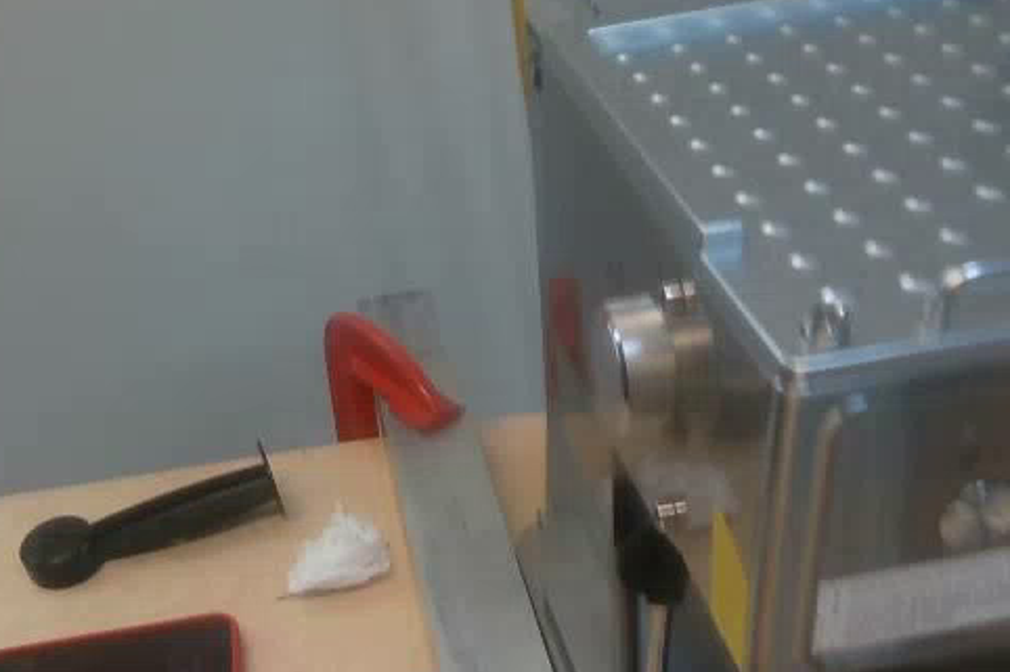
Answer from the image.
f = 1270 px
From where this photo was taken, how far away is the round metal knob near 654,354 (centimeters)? 34.1 centimeters
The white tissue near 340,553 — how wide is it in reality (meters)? 0.051 meters
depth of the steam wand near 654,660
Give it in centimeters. 46.0 centimeters
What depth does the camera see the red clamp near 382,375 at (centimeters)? 77.1 centimeters
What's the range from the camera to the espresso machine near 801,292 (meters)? 0.286 meters
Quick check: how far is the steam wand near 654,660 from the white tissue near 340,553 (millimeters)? 276 millimeters
